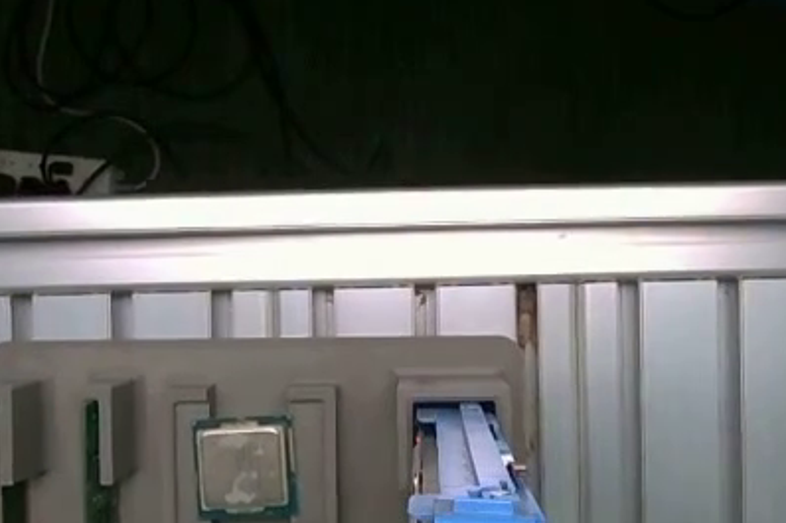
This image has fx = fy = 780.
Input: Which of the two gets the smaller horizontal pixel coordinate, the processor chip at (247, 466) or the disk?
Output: The processor chip.
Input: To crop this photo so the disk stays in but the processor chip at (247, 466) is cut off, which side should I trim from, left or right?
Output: Left.
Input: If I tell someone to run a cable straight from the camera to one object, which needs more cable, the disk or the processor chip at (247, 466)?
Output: The processor chip.
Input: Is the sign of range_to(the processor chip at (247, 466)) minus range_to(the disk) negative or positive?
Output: Positive.
